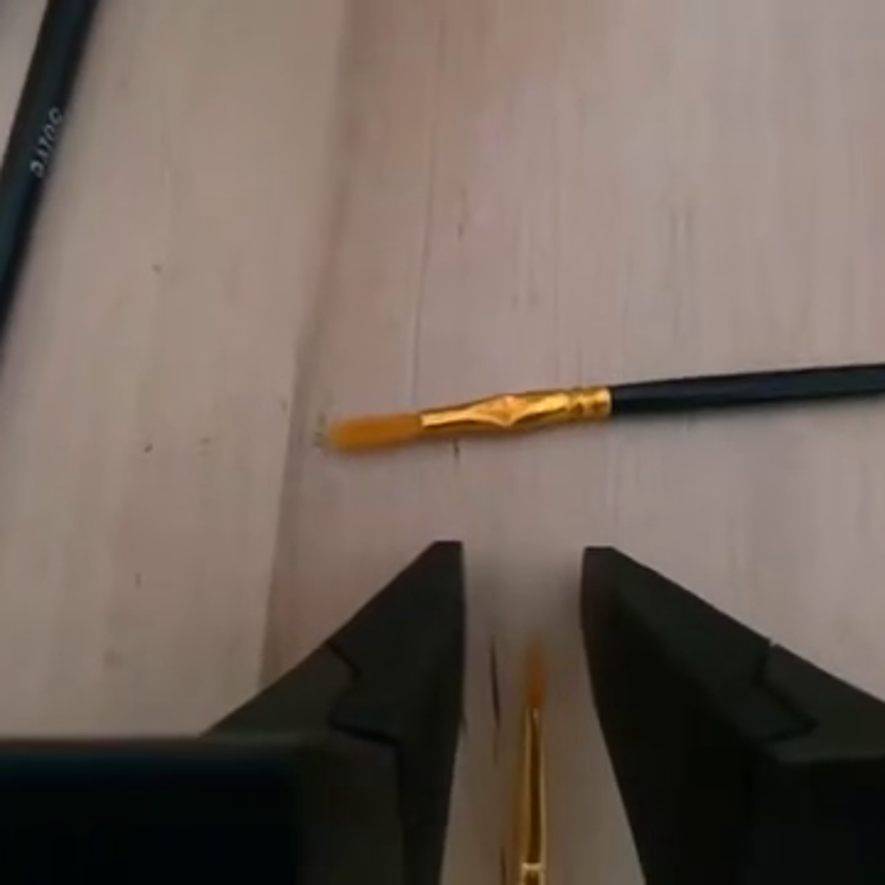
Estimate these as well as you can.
According to the camera on the gripper, do we move up or down to point at the thin dark-handled brush at pixel [532, 409]?
A) up
B) down
Answer: A
How far does the thin dark-handled brush at pixel [532, 409] lie from the point of view of this shot?
A) 0.7 inches
B) 3.7 inches
C) 2.1 inches
D) 1.2 inches
Answer: B
